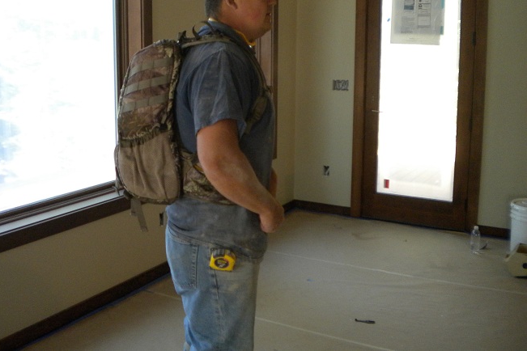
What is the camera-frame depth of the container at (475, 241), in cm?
442.0
